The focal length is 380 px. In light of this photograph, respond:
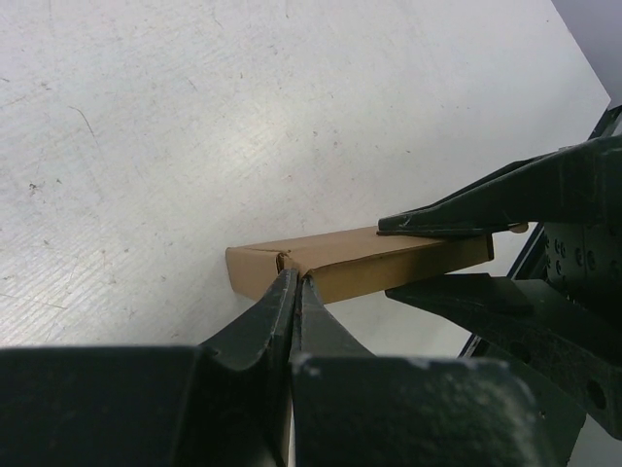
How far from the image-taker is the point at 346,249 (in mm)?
160

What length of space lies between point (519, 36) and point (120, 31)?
0.421 m

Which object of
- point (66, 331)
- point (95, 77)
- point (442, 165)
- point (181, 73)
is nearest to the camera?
point (66, 331)

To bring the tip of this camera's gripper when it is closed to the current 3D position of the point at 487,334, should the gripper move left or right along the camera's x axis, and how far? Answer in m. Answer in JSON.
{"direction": "right", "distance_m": 0.077}

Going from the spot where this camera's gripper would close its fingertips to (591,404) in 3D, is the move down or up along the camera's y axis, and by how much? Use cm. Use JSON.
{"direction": "down", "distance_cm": 3.3}

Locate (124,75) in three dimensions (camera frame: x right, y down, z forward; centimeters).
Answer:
(-10.7, -9.5, 22.1)

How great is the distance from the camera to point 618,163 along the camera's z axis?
0.098 m

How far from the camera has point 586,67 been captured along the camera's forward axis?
1.615 ft

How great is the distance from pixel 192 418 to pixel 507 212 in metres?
0.134

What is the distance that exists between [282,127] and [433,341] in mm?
192

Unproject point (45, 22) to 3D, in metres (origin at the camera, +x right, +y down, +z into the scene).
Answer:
(-0.144, -0.117, 0.207)

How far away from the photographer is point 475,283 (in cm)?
16.9

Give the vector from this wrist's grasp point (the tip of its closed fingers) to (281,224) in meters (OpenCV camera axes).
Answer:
(-0.013, -0.026, 0.099)

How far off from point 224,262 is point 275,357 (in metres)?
0.159

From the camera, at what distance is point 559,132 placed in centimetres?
43.0

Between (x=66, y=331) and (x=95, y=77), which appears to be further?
(x=95, y=77)

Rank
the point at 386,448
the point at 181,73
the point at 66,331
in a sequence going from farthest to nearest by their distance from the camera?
the point at 181,73, the point at 66,331, the point at 386,448

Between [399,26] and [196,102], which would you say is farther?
[399,26]

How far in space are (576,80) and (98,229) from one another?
1.829ft

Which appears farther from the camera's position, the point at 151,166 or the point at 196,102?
the point at 196,102

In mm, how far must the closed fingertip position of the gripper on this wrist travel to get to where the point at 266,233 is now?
98

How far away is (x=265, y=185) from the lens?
249 mm

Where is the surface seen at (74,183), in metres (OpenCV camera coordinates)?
(-0.123, -0.029, 0.199)

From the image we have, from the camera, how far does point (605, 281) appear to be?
0.429 feet

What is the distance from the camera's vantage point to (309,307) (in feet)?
0.342

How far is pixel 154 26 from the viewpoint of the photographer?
234mm

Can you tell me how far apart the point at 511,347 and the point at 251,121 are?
0.198 m
